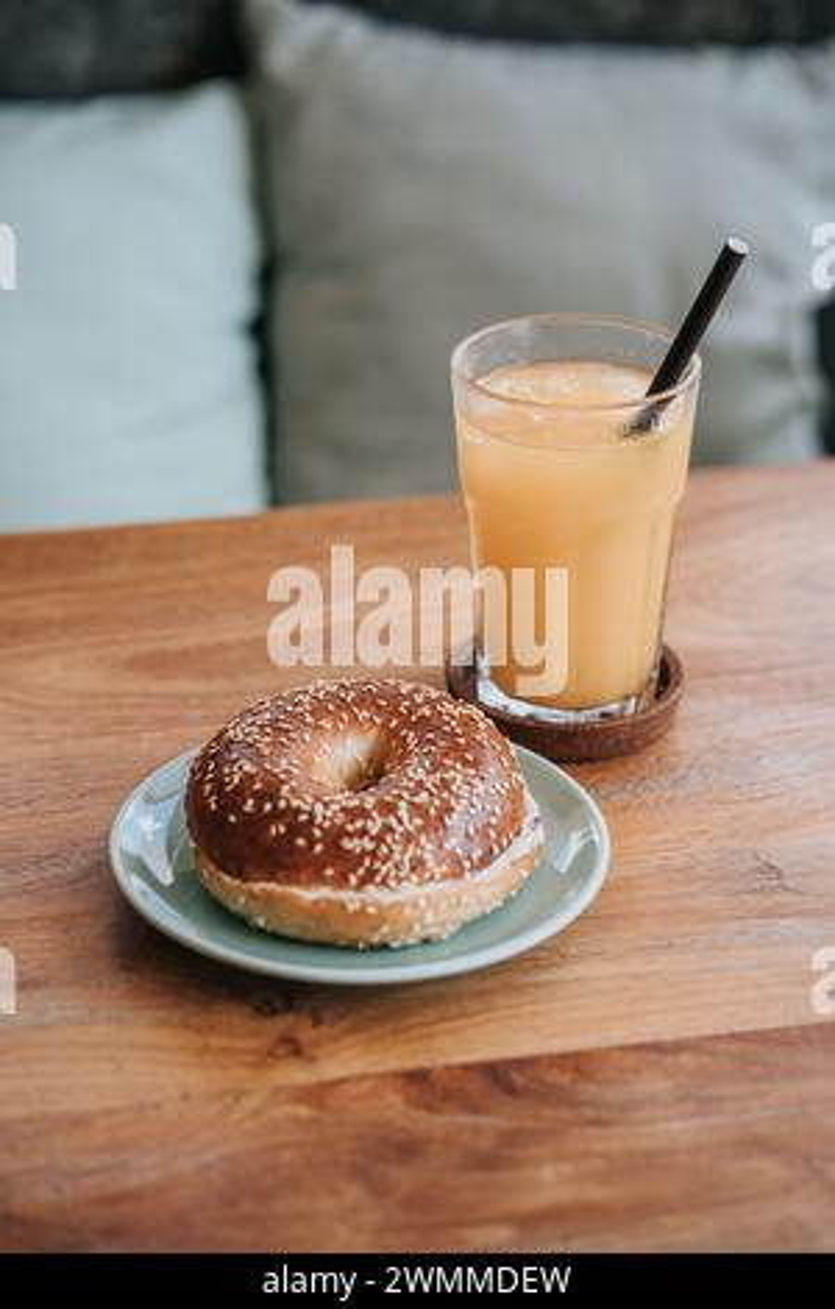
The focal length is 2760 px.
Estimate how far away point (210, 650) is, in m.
1.12
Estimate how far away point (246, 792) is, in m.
0.92
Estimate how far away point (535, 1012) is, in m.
0.90
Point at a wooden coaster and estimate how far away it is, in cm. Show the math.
Position in the image: (585, 731)
Opposite edges: (449, 689), (672, 722)
Span in pixels = sqrt((672 - 449)**2 + (722 - 689)**2) = 225 px
True span ~ 8.5 cm
Depth = focal length * true span / span in pixels = 2760 * 8.5 / 225 = 104.3 cm
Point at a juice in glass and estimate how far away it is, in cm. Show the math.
Position in the image: (571, 502)
Opposite edges: (563, 316), (583, 717)
Span in pixels = sqrt((583 - 563)**2 + (717 - 316)**2) = 401 px
True span ~ 15.4 cm
Depth = focal length * true span / span in pixels = 2760 * 15.4 / 401 = 106.0 cm
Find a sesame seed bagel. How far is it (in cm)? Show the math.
Position in the image: (360, 814)
Opposite edges: (187, 809), (538, 820)
Span in pixels = sqrt((538 - 187)**2 + (820 - 809)**2) = 351 px
True span ~ 11.7 cm
Depth = focal length * true span / span in pixels = 2760 * 11.7 / 351 = 92.0 cm
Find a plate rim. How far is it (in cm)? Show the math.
Position in the image: (371, 973)
Opposite edges: (132, 906), (588, 906)
Span in pixels = 588 - 132 = 456 px
True span ~ 15.0 cm
Depth = focal length * true span / span in pixels = 2760 * 15.0 / 456 = 90.8 cm
